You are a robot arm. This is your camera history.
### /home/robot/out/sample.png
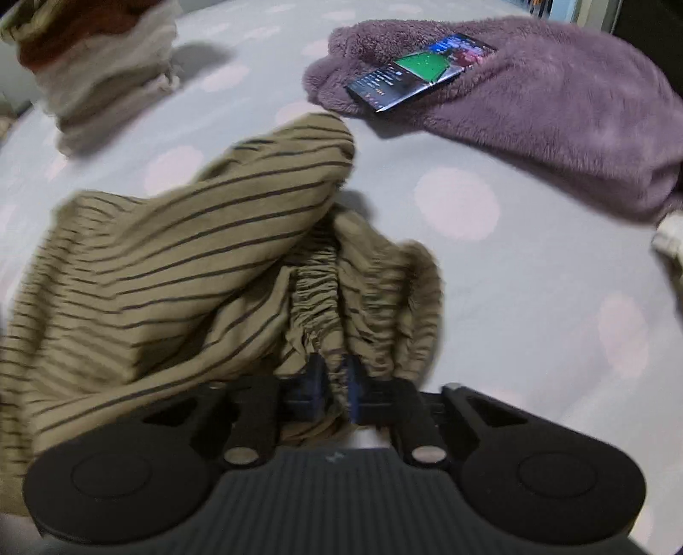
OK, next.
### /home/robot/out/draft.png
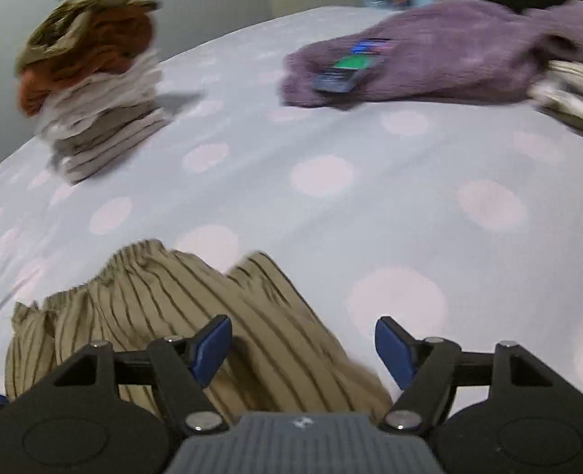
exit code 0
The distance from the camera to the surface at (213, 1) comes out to one hundred sixty centimetres.
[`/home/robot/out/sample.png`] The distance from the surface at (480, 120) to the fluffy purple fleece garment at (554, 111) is eight centimetres.
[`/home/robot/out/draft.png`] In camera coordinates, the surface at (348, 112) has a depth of fifty centimetres.
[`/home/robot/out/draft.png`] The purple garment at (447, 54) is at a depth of forty-five centimetres.
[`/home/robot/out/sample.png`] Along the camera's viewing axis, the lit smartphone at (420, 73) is twenty-eight centimetres out.
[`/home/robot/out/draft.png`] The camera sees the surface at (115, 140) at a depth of fifty-one centimetres.
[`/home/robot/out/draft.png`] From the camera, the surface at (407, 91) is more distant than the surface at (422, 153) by nine centimetres.
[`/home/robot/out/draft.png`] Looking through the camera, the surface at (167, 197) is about forty-four centimetres away.
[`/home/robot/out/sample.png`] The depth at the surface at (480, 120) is twenty-six centimetres.
